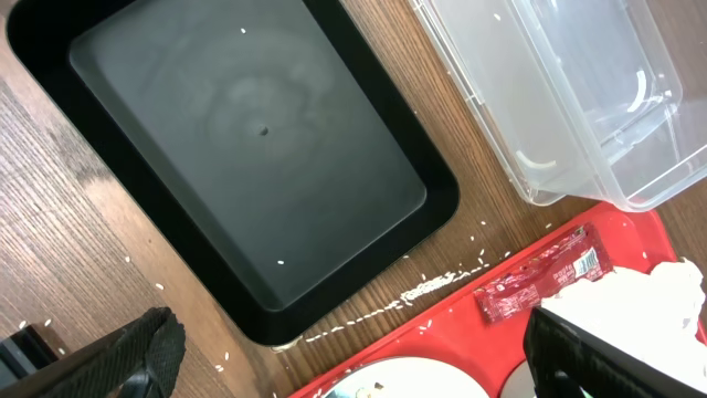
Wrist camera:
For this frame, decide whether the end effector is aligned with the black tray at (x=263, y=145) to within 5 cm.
no
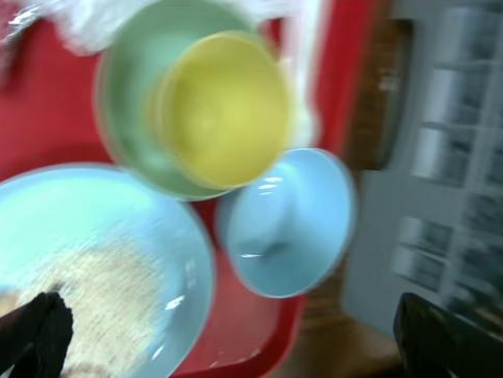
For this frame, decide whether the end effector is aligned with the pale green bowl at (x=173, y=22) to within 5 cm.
no
